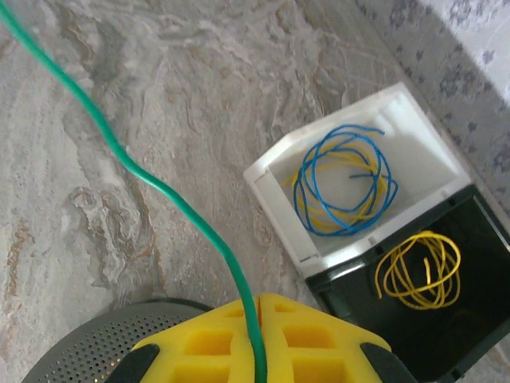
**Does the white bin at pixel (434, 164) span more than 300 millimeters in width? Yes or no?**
No.

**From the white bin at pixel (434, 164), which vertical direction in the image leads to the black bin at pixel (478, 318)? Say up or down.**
Down.

